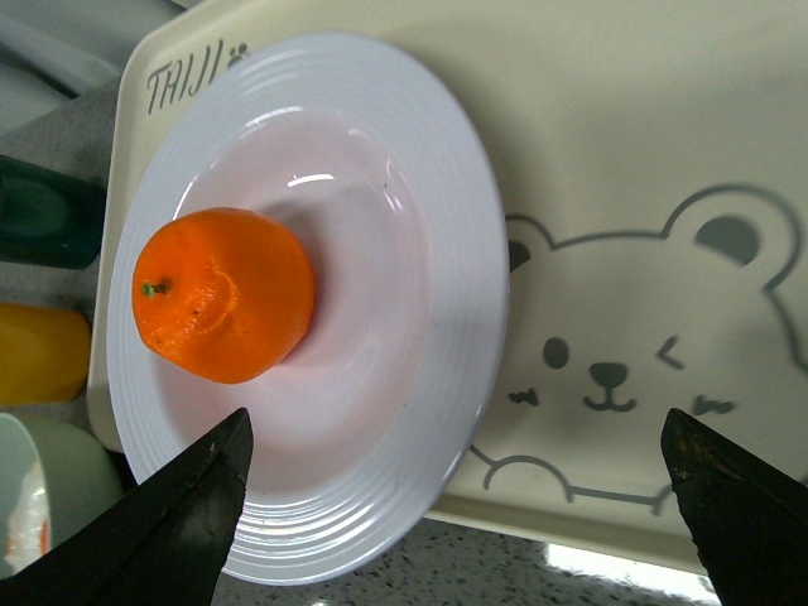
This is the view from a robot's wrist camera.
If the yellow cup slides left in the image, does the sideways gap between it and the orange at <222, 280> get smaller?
no
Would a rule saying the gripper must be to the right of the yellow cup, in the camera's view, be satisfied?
yes
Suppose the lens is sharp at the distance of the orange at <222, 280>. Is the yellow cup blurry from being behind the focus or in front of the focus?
behind the focus
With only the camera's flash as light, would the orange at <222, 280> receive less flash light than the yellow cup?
no
